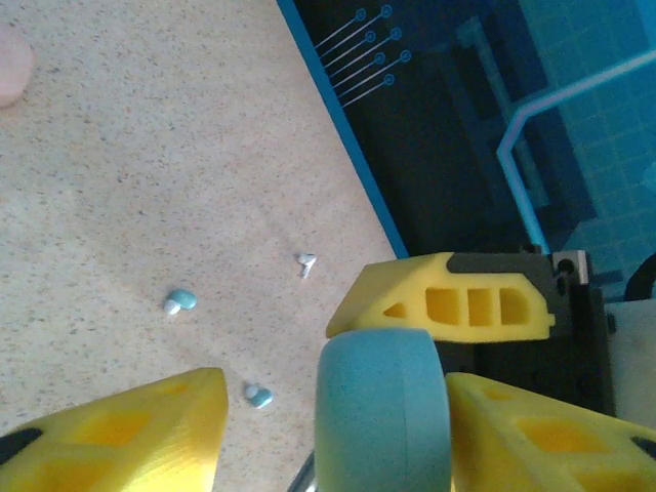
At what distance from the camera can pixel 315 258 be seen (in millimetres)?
488

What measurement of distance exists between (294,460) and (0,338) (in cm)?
27.4

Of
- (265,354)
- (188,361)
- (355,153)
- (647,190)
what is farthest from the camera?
(355,153)

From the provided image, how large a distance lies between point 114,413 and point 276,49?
59.8 cm

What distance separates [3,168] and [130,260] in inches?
4.08

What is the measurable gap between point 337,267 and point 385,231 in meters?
0.195

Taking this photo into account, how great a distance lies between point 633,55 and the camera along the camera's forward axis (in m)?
0.497

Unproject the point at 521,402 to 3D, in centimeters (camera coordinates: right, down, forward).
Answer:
(3.5, 2.9, 7.2)

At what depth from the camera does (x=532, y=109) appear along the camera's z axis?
1.867 ft

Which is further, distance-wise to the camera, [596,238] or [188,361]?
[596,238]

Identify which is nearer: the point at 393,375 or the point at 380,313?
the point at 393,375

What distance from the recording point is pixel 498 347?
0.152 metres

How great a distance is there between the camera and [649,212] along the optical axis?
0.549 meters

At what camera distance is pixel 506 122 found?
1.938 ft

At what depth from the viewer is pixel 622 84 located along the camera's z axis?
51.3 centimetres

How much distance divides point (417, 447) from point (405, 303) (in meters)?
0.043

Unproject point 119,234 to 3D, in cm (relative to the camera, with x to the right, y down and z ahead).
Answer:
(-16.8, -0.9, 32.0)

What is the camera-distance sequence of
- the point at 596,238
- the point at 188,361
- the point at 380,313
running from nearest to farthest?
the point at 380,313
the point at 188,361
the point at 596,238

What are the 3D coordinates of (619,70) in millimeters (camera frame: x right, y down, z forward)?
(376, -226, 509)

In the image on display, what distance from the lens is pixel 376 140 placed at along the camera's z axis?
0.695 metres

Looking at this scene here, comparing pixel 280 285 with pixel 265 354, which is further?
pixel 280 285

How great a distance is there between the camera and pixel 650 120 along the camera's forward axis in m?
0.513

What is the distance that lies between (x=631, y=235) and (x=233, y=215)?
0.558 metres
